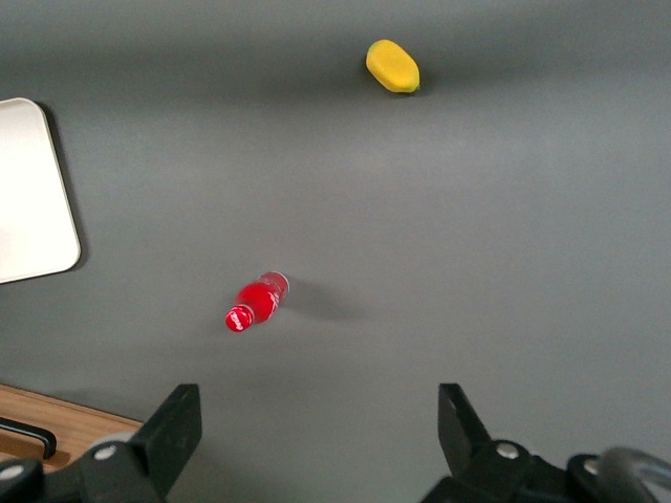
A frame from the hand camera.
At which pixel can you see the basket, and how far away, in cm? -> I can't tell, because I don't see any basket.
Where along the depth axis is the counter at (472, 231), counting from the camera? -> About 60.4 cm.
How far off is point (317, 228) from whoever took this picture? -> About 61.3 cm.
